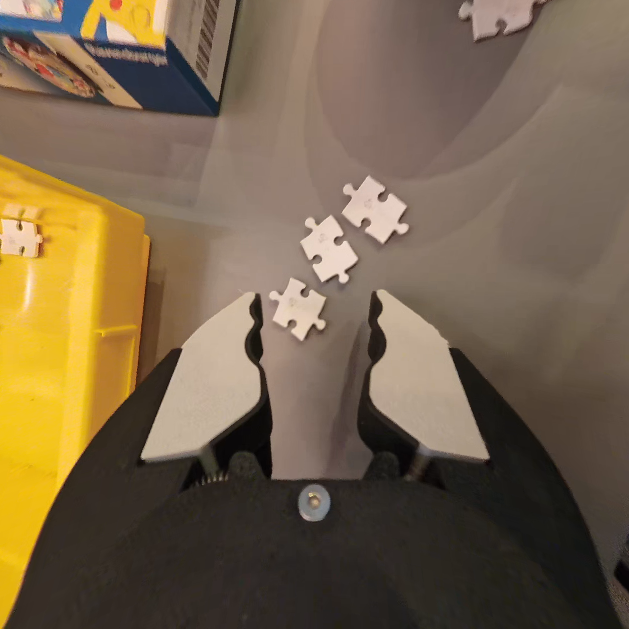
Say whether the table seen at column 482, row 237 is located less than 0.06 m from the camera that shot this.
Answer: no
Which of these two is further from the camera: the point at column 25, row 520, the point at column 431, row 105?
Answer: point at column 25, row 520
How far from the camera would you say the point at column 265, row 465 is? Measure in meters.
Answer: 0.174
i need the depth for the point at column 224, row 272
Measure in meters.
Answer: 0.173
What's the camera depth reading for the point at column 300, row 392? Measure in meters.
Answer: 0.168
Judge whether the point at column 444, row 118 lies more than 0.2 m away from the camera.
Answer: no
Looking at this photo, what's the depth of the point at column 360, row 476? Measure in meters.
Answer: 0.164
